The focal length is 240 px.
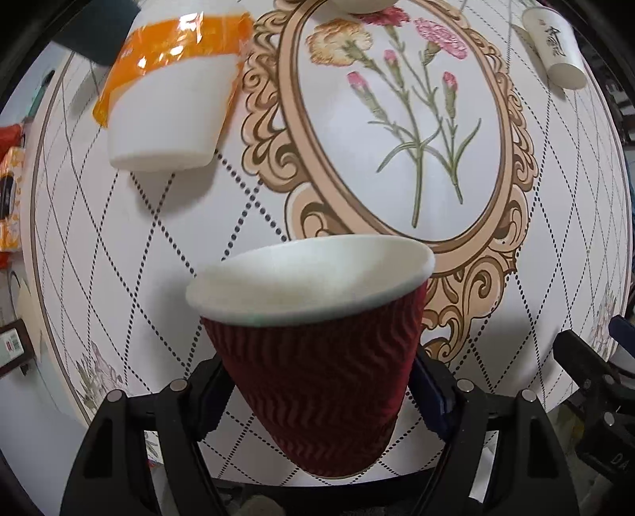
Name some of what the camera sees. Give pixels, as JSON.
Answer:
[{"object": "dark red ripple paper cup", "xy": [317, 373]}]

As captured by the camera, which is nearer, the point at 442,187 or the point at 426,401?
the point at 426,401

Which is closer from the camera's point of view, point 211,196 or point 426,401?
point 426,401

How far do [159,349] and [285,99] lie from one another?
25.3 cm

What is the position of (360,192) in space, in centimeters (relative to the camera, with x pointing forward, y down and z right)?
(16.7, -5.4, 3.0)

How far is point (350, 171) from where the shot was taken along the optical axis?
165 mm

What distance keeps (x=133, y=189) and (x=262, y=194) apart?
0.134 meters

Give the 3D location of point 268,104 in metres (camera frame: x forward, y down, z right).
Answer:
(0.156, -0.126, -0.039)

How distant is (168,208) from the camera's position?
17.2 cm

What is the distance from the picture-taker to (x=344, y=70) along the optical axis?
0.150 meters

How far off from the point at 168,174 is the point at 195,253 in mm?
74

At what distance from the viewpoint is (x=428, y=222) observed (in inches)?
6.55

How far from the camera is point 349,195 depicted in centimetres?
16.7

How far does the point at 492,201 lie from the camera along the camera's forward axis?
0.160 m

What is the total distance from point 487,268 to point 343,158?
14.8cm

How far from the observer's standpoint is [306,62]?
0.149 m

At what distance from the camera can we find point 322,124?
0.161m
